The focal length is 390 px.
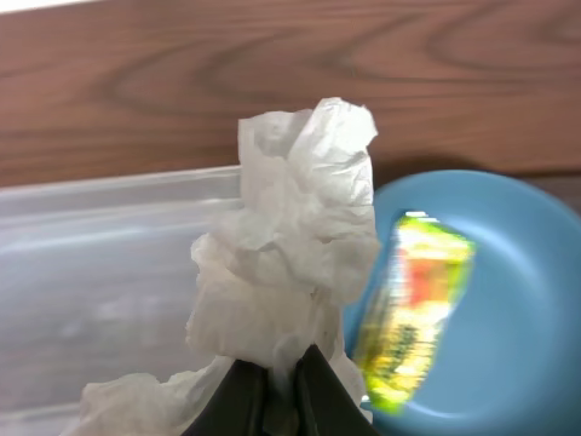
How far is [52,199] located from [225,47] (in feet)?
0.630

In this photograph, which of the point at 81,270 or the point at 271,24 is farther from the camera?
the point at 271,24

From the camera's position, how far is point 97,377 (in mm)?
267

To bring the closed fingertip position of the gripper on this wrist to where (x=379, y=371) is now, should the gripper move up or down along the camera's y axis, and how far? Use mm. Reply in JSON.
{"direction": "down", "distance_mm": 66}

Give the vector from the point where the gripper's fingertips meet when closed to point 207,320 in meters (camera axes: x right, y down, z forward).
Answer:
(-0.016, -0.009, 0.001)

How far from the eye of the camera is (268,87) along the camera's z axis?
1.094 feet

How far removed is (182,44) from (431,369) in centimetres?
33.0

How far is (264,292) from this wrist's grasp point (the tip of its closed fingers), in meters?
0.016

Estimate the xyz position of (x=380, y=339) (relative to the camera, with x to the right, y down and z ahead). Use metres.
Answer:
(0.060, 0.081, 0.263)

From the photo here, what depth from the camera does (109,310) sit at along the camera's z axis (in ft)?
0.916

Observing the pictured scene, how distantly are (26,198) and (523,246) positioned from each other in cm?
37.3

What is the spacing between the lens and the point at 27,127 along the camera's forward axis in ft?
1.038

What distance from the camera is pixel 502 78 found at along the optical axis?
344 millimetres

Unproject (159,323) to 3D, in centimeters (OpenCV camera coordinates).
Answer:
(-9.4, 7.6, 27.8)

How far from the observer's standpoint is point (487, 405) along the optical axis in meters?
0.269

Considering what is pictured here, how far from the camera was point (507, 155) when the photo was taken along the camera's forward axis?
12.74 inches

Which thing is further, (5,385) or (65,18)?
(65,18)

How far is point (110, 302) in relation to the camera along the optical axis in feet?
0.922

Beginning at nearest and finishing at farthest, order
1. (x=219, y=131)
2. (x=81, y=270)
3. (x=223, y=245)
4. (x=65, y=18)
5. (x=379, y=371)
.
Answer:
(x=223, y=245)
(x=379, y=371)
(x=81, y=270)
(x=219, y=131)
(x=65, y=18)

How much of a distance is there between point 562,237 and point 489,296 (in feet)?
0.200

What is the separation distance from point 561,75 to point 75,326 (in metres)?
0.444

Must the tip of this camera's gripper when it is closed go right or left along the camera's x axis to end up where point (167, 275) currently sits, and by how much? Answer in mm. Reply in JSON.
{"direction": "left", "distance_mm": 87}

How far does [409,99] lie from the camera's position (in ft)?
1.099

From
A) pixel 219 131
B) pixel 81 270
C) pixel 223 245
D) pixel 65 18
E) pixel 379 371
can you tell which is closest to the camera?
pixel 223 245

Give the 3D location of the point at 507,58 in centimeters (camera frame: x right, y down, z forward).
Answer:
(19.0, -14.0, 34.9)

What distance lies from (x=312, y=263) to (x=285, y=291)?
11 mm

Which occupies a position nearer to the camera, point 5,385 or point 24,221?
point 5,385
